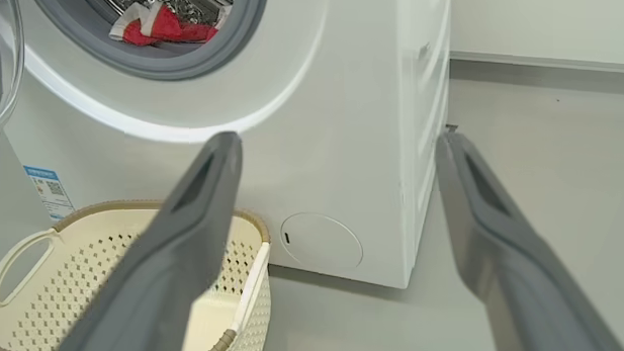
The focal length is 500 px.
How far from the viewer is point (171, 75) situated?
0.566 metres

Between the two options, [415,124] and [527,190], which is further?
[527,190]

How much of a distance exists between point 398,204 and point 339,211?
0.244ft

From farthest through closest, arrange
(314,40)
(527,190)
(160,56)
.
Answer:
(527,190) > (160,56) > (314,40)

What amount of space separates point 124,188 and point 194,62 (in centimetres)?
24.1

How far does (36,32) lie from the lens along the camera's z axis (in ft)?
1.957

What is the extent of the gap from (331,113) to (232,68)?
124mm

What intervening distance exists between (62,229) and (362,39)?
1.450 feet

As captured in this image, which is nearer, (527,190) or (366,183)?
(366,183)

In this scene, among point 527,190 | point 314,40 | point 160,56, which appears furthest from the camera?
point 527,190

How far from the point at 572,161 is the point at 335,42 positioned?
593 mm

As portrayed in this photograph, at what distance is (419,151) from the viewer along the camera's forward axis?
587 millimetres

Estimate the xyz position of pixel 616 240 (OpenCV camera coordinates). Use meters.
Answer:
(0.430, 0.091, 0.694)

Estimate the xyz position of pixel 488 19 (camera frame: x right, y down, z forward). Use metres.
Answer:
(0.354, -0.314, 0.963)

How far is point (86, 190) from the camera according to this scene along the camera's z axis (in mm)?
724

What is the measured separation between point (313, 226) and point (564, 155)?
52.1cm

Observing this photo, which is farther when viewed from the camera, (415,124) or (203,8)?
(203,8)

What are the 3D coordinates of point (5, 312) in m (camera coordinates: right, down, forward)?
(-0.327, 0.145, 0.536)

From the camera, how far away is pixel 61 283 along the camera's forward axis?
62.4cm

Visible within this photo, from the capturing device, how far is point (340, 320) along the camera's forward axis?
2.107 ft

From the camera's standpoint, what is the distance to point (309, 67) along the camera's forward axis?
480 millimetres

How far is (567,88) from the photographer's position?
1044 millimetres

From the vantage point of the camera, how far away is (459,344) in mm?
596
